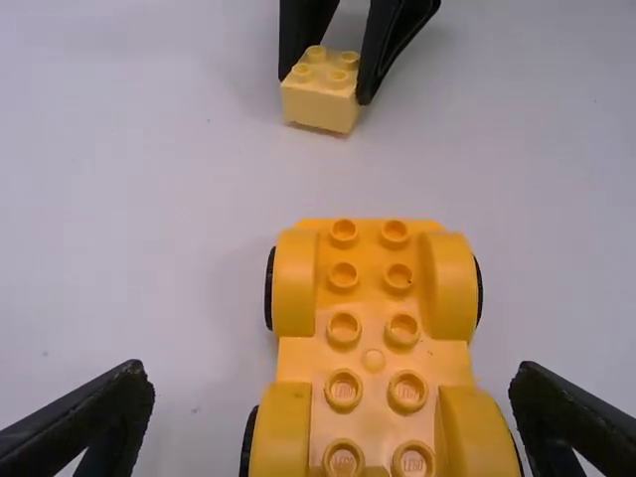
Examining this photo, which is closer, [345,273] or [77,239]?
[345,273]

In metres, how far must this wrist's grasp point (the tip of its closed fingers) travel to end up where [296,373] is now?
0.010

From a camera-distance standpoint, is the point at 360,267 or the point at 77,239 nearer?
the point at 360,267

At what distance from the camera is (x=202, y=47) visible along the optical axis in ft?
0.762

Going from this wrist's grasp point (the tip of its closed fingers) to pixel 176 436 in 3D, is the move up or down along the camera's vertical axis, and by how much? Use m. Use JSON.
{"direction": "down", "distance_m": 0.021}

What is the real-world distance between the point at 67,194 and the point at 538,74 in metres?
0.245

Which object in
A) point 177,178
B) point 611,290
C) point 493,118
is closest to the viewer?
point 611,290

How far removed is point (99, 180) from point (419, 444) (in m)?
0.163

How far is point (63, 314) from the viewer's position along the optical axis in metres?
0.132

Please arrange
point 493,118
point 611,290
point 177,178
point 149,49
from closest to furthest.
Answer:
point 611,290, point 177,178, point 493,118, point 149,49

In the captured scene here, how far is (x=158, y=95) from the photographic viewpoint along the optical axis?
0.204 metres

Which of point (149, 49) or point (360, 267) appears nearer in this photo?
point (360, 267)

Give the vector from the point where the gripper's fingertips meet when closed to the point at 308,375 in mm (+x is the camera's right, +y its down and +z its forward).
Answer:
(-5, 0, 5)

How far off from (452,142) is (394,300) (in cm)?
10.2

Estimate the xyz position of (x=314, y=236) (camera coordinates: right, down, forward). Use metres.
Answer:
(-0.004, -0.002, 0.114)

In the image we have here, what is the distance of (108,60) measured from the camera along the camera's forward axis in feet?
0.738

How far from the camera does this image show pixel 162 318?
0.132 meters

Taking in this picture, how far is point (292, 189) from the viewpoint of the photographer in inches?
6.49

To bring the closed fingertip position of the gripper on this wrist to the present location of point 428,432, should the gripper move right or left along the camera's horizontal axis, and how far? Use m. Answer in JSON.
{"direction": "right", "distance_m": 0.024}

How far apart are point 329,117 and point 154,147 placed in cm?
8.3

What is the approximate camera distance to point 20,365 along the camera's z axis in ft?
0.402

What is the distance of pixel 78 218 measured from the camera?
0.157 m

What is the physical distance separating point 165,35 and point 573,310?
0.264m

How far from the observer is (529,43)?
0.232 m

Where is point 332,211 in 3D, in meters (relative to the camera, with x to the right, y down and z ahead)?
(0.002, -0.013, 0.158)

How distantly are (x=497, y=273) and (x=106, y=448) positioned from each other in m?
0.128

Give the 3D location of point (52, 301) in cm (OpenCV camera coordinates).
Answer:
(-9.7, 2.1, 13.6)
